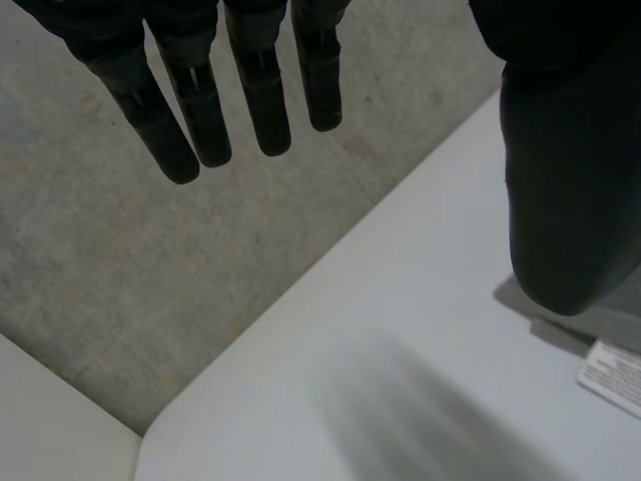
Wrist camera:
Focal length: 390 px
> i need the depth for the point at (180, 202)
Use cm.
61.4
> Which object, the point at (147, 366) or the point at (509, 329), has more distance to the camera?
point at (147, 366)
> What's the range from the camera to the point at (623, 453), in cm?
20.1
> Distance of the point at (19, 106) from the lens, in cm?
53.1
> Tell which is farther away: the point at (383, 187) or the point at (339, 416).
point at (383, 187)
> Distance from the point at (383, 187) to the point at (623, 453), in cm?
55.8
